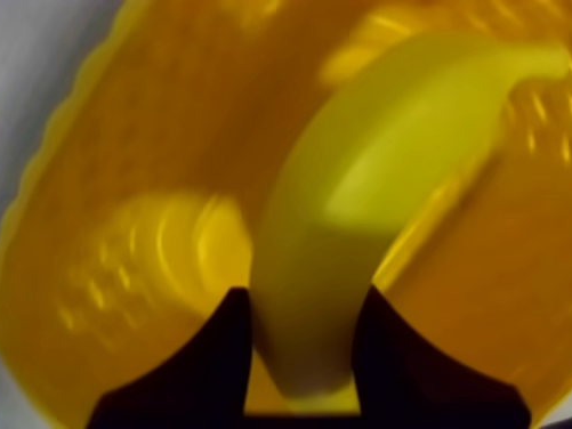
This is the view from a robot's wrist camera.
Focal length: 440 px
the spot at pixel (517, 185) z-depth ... 19.4 cm
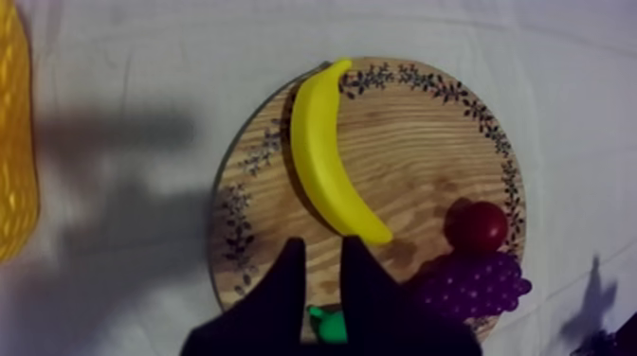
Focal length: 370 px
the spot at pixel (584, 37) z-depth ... 45.9 cm
